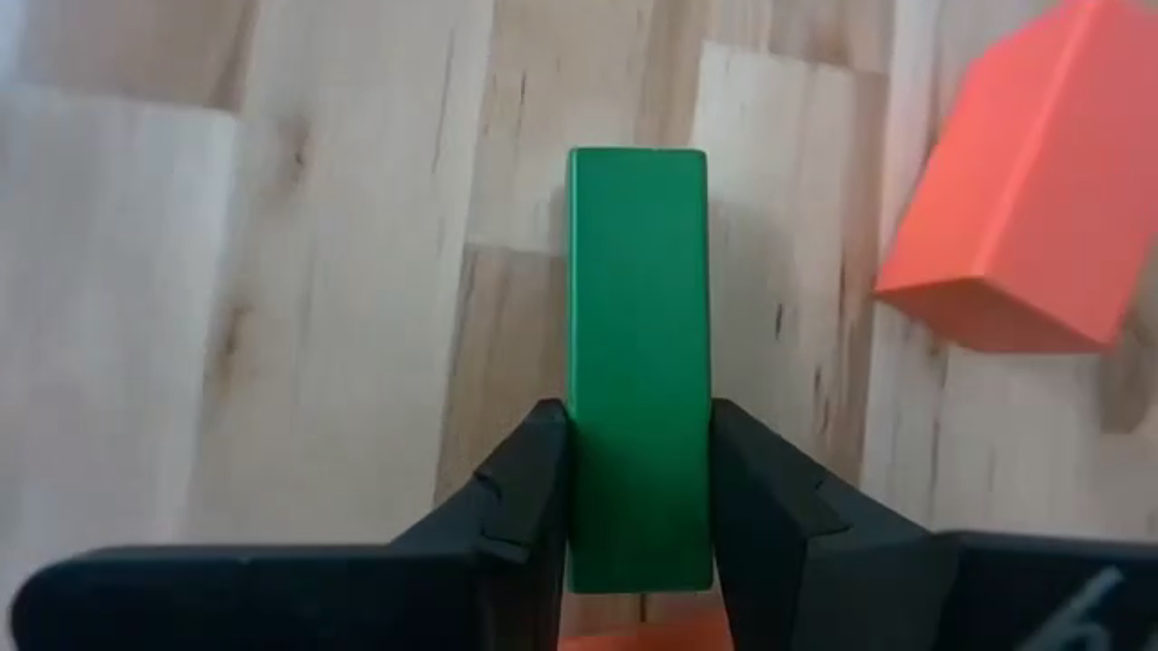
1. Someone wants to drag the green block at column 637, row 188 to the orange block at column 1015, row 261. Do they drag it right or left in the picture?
right
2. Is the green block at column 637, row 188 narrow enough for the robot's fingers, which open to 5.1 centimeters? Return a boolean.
true
